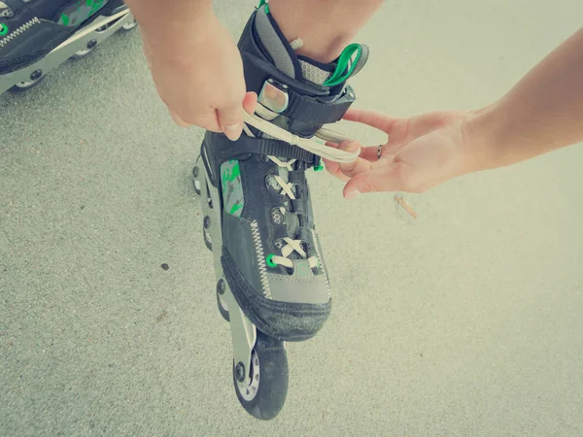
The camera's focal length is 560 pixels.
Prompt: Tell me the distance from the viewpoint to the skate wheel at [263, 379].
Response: ~0.490 m.

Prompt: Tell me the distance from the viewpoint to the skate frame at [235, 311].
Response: ~0.520 m.

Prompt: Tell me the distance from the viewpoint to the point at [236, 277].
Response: ~0.512 m.

